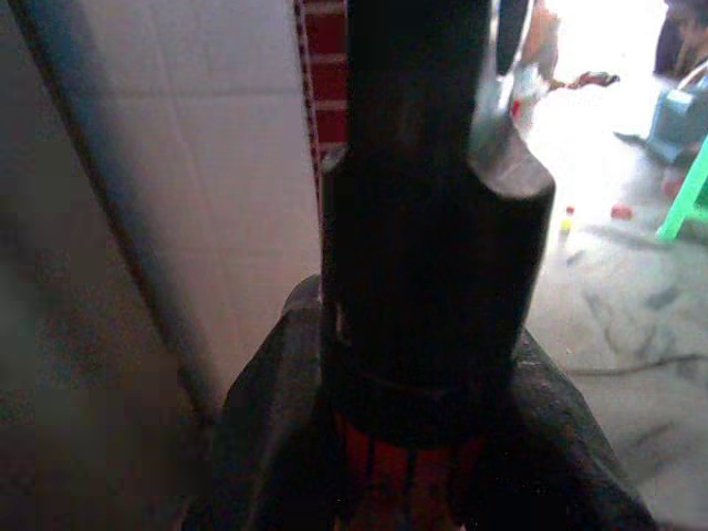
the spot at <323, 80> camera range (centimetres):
49.9
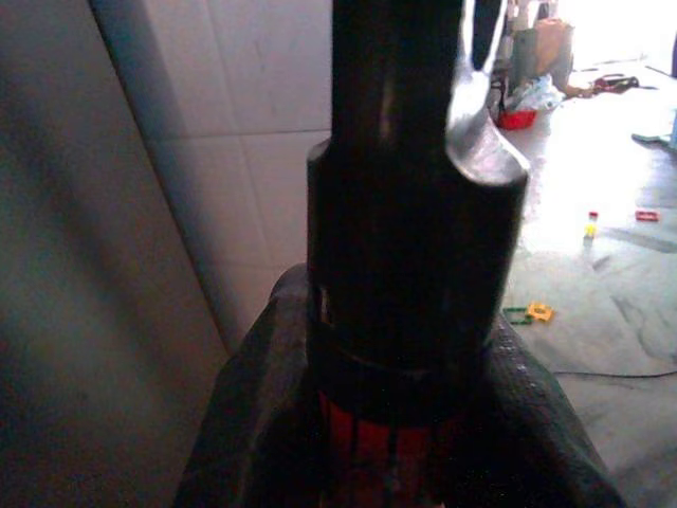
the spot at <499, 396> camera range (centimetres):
6.0
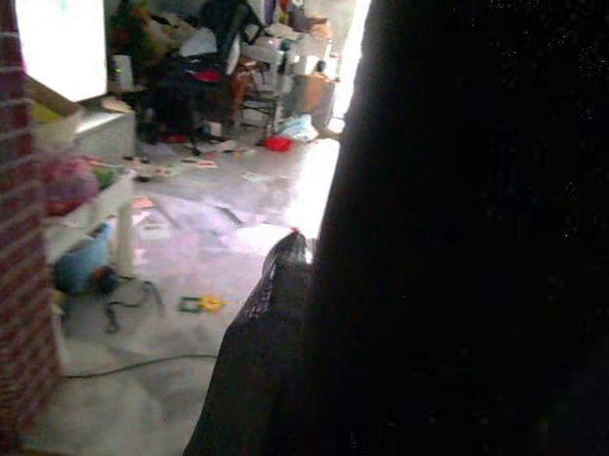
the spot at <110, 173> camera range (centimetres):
112.7
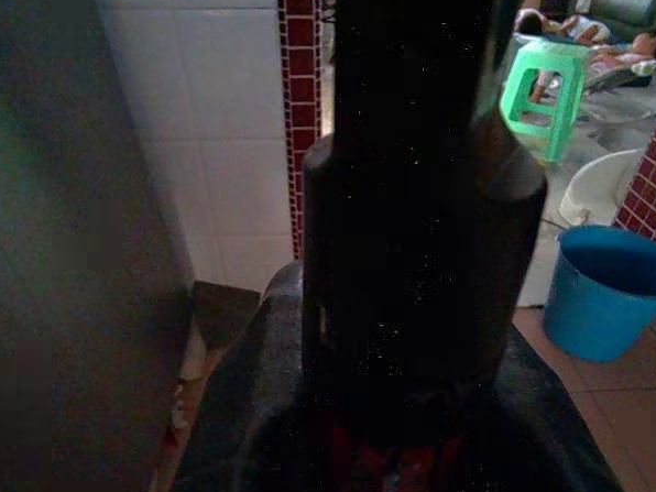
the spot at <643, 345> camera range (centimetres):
109.0
